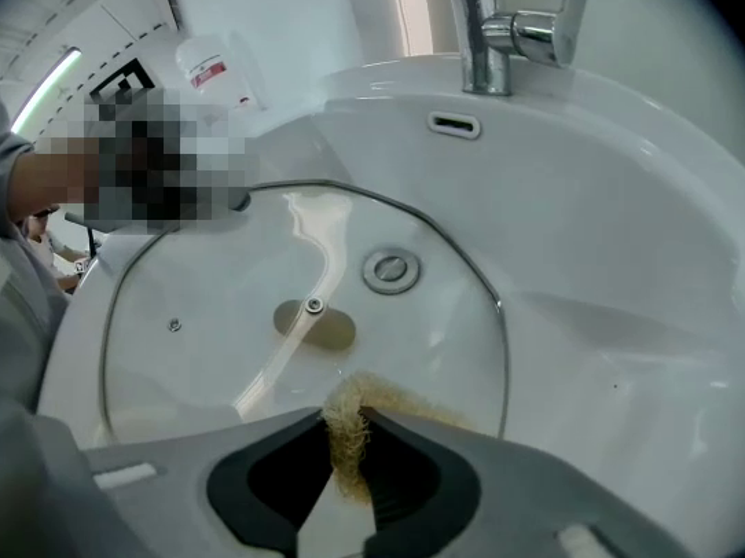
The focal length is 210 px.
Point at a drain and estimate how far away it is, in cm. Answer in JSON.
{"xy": [389, 270], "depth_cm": 22.0}
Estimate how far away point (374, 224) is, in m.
0.258
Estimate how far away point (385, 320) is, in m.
0.193
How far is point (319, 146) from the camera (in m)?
0.307
